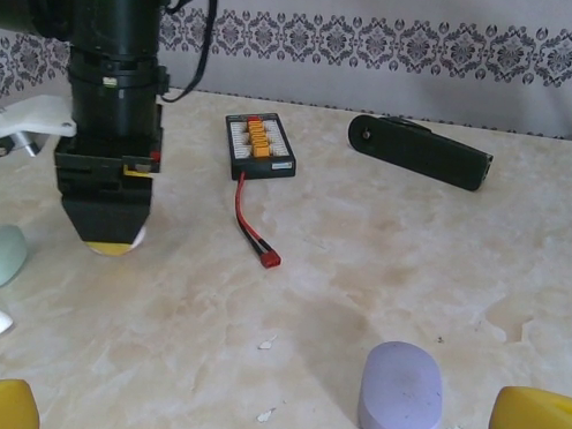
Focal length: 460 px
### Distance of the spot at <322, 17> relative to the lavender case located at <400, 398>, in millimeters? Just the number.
603

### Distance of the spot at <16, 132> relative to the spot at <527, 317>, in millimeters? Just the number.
365

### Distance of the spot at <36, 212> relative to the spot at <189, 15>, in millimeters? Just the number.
488

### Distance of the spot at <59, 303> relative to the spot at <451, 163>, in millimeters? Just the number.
380

